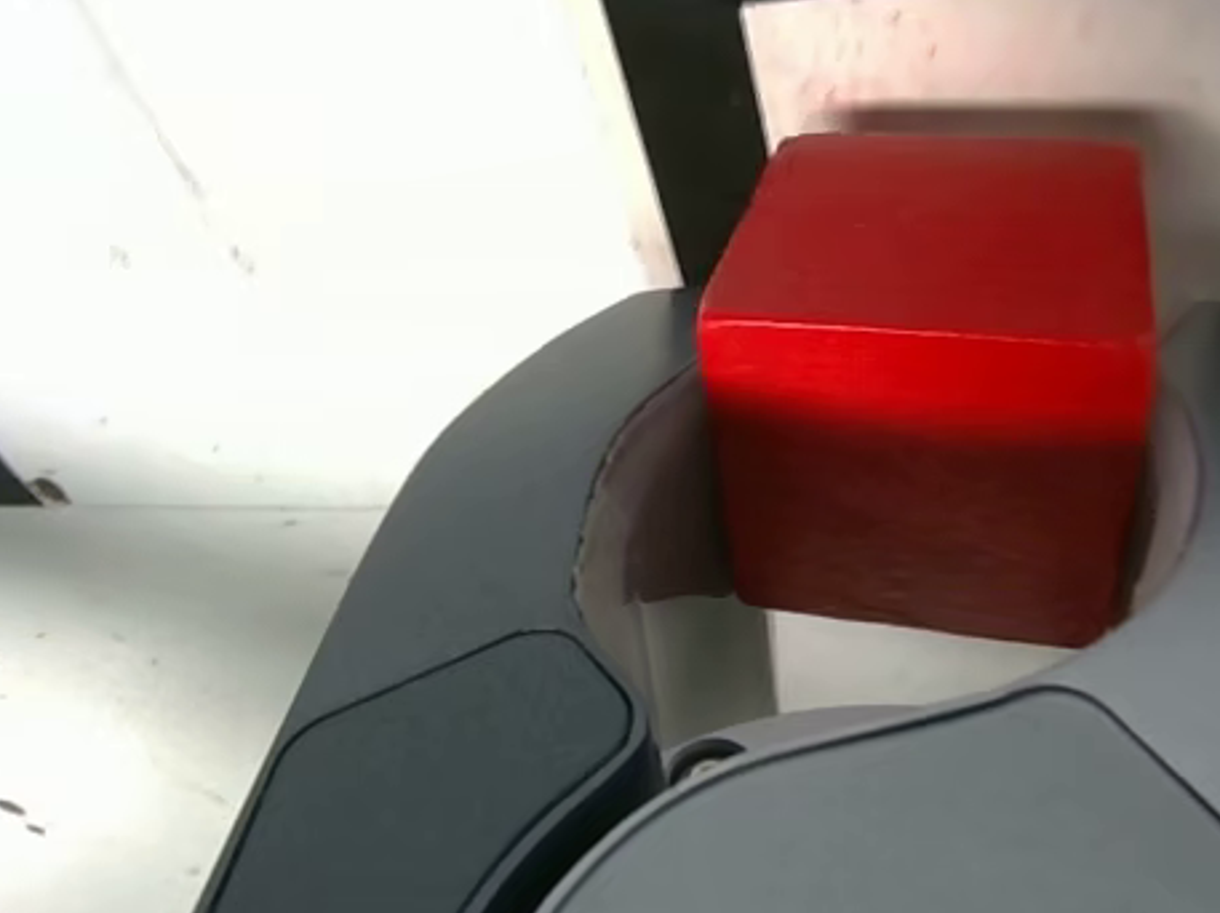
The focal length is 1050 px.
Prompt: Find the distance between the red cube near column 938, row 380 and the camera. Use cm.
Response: Roughly 9.2 cm

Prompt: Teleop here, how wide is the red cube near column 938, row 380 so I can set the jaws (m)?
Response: Roughly 0.040 m

